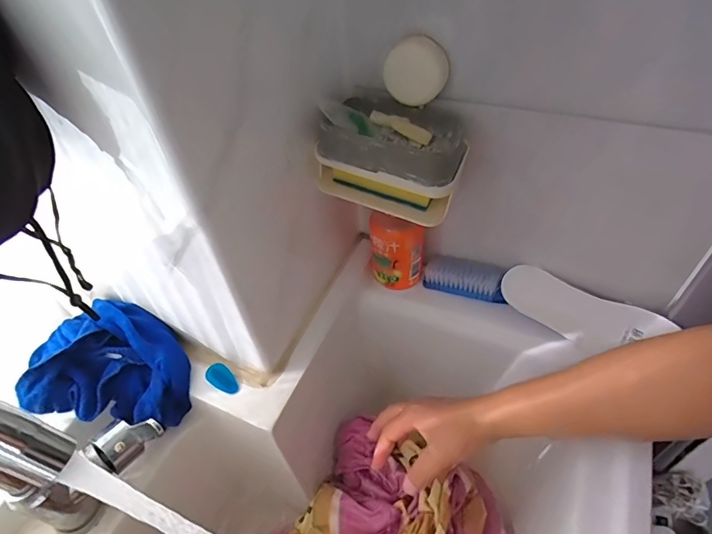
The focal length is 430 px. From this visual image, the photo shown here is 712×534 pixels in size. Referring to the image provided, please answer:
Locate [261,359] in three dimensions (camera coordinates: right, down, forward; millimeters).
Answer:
(-94, 93, 434)

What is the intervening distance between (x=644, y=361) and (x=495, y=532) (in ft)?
0.931

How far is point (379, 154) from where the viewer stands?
0.368 meters

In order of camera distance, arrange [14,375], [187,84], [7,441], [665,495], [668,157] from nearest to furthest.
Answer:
[7,441] → [187,84] → [668,157] → [14,375] → [665,495]

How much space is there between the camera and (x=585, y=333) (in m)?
0.468

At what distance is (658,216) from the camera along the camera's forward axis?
1.385ft

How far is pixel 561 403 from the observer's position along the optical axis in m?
0.361

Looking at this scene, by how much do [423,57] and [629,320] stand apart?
1.132ft

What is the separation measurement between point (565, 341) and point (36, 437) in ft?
1.525

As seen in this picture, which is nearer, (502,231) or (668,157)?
(668,157)

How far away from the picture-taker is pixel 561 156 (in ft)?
1.350

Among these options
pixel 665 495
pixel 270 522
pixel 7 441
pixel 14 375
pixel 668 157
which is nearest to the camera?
pixel 7 441

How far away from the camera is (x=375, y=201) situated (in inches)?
16.56

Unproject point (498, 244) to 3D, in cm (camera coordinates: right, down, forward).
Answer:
(17.1, -2.7, 52.2)

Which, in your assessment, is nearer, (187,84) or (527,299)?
(187,84)

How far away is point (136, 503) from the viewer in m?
0.226

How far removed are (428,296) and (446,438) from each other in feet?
0.631

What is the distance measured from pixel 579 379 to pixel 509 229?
7.89 inches

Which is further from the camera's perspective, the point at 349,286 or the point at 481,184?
the point at 349,286

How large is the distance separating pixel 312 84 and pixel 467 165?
18.8 cm

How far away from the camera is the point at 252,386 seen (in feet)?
1.461

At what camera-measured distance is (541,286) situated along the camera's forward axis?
0.492 meters

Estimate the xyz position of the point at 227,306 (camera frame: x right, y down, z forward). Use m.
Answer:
(-0.112, 0.034, 0.380)
